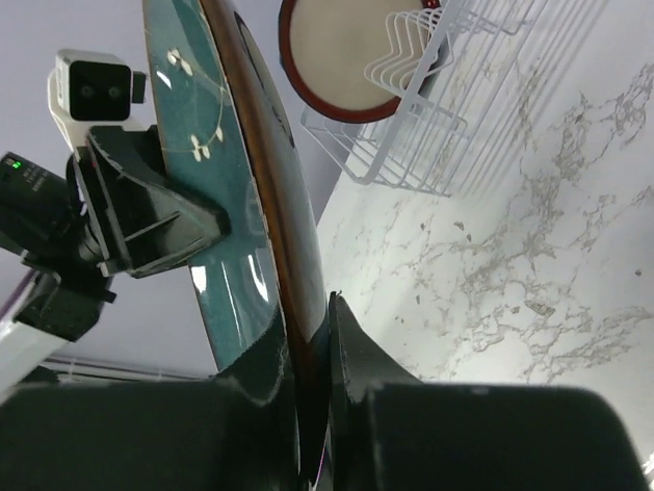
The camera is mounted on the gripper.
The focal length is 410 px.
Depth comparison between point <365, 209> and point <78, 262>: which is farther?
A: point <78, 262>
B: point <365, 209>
B
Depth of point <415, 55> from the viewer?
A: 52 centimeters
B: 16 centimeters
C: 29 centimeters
A
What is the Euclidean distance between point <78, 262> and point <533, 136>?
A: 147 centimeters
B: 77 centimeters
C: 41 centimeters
C
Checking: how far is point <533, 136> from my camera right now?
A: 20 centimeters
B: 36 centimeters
B
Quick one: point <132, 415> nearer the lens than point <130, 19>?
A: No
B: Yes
B
